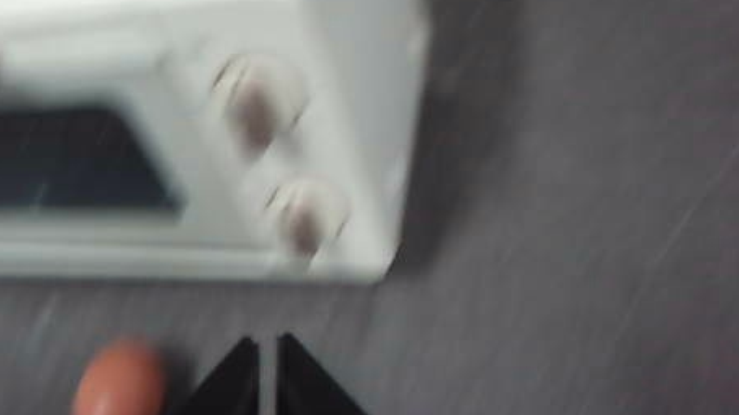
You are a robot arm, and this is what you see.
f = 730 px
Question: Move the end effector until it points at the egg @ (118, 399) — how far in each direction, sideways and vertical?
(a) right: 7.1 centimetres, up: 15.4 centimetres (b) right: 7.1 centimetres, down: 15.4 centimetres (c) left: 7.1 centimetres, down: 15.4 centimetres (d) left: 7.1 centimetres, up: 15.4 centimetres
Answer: (c)

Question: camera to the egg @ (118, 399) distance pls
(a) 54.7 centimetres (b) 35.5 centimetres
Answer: (b)

